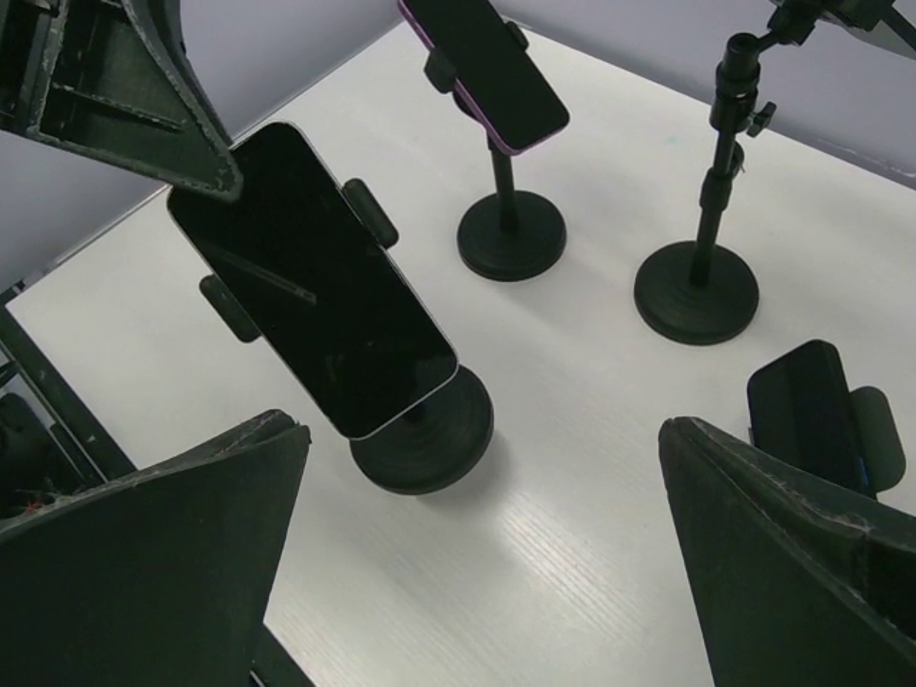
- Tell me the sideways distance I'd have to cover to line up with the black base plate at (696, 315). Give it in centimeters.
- 18.5 centimeters to the right
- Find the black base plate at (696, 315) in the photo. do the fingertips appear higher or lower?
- lower
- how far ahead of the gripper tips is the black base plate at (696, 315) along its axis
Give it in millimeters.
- 291 millimeters
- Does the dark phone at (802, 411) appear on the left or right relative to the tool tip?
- right
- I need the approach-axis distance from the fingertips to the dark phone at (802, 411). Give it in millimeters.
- 147 millimeters
